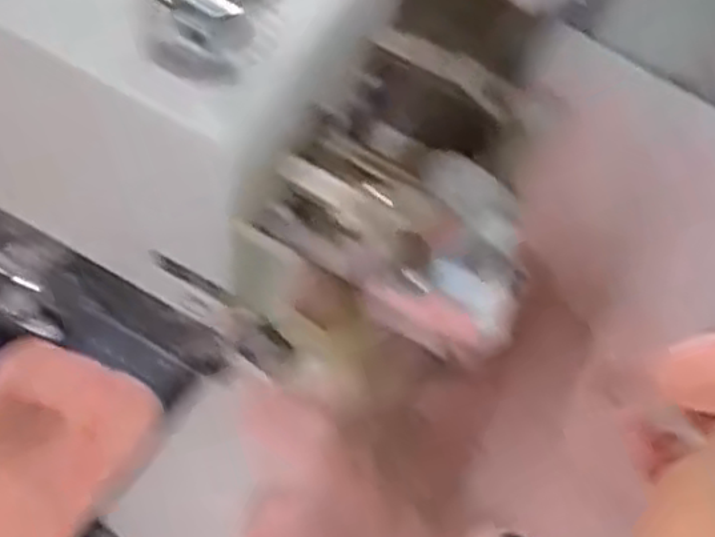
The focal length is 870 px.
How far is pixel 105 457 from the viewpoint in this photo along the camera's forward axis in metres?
0.450

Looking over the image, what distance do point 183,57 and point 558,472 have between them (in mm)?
384

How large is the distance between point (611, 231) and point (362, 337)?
29.4cm

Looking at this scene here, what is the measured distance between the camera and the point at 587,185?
783 mm

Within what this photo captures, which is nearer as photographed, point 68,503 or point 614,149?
point 68,503

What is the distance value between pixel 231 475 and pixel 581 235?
0.395 m

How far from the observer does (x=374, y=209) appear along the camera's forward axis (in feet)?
1.430

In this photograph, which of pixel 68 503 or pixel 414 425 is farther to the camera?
pixel 414 425

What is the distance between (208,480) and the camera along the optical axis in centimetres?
57.3

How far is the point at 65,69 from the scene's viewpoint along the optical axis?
1.328 ft

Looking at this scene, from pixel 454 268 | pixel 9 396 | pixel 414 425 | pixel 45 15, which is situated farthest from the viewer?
pixel 414 425

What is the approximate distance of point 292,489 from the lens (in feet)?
1.911

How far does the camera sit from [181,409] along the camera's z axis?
1.920ft

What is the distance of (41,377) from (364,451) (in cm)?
23.6

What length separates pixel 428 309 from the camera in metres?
0.541

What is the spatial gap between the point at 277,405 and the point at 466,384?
136 mm

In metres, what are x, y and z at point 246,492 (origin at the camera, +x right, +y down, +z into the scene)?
(-0.076, 0.152, 0.575)

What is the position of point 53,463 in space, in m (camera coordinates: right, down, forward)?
(-0.158, 0.101, 0.433)

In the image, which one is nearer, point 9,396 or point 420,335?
point 9,396

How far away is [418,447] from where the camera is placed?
605mm

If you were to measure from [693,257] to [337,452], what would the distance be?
385 mm

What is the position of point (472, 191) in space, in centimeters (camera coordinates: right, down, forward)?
(5.6, -3.8, 45.3)

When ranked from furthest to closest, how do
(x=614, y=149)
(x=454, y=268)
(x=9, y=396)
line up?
(x=614, y=149) → (x=454, y=268) → (x=9, y=396)
